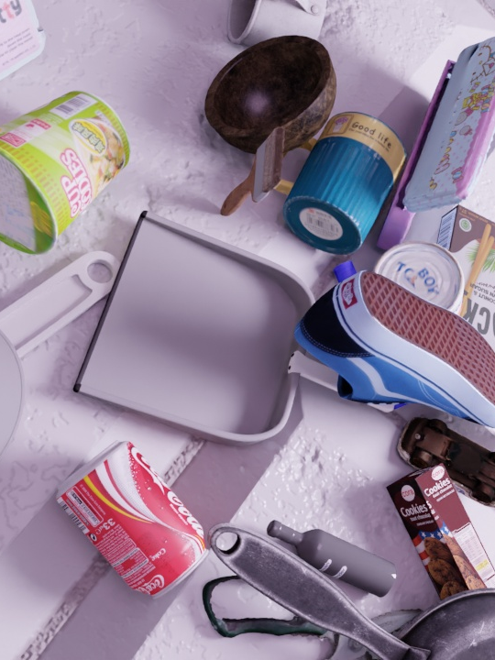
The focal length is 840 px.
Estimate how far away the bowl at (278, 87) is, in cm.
75.8
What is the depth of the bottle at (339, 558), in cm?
68.5
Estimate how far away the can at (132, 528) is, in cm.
60.4
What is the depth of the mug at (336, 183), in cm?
77.4
